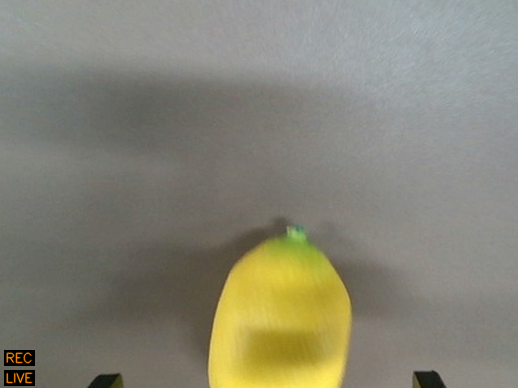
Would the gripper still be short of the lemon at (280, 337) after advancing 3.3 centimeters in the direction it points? Nope
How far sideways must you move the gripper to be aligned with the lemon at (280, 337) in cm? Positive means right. +0.3
